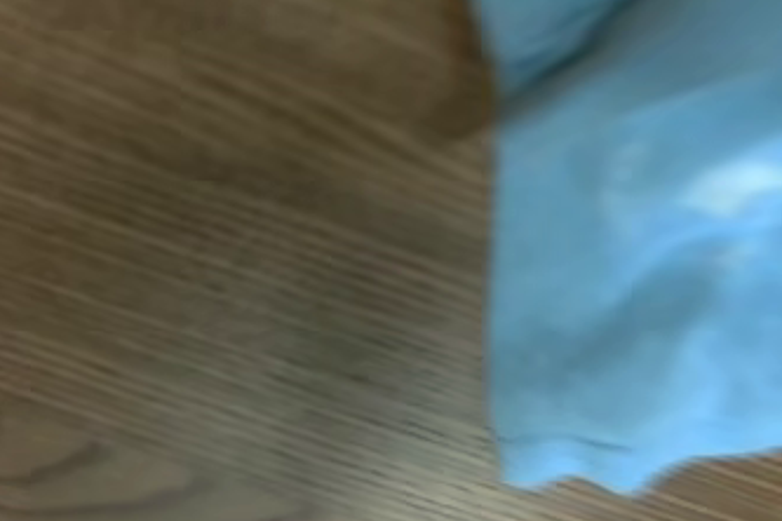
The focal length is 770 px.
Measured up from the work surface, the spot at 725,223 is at 0.0 cm.
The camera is 18.1 cm above the work surface.
